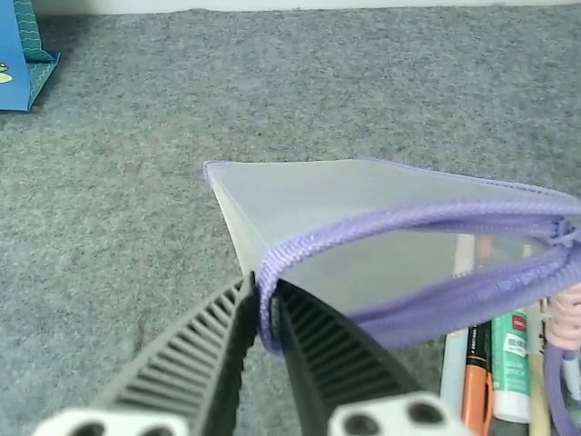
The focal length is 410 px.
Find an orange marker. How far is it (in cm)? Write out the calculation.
Location: (477, 404)
Edges: (465, 378), (491, 378)
Size in pixels = 491 - 465 = 26 px
Physical size ≈ 1.5 cm
Depth = focal length × physical size / size in pixels = 410 × 1.5 / 26 = 23.7 cm
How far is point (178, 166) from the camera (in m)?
0.332
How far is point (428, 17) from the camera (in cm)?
43.1
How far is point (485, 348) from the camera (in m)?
0.247
